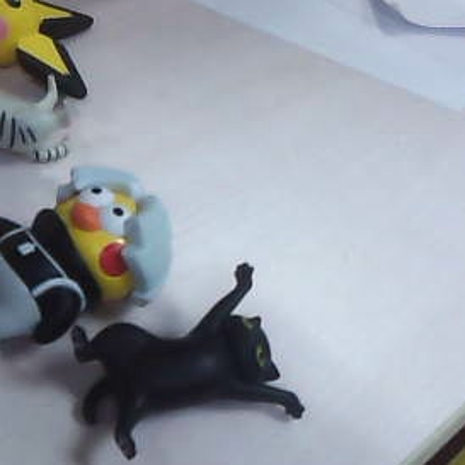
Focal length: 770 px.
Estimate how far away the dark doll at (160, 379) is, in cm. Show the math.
True size ≈ 5.1 cm
Endpoints: (82, 408), (266, 341)
Apparent size = √((266 − 82)² + (408 − 341)²) = 196 px
Depth = focal length × true size / apparent size = 770 × 5.1 / 196 = 20.0 cm
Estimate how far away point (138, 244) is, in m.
0.203
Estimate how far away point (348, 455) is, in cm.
19.9
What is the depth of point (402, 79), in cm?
31.8
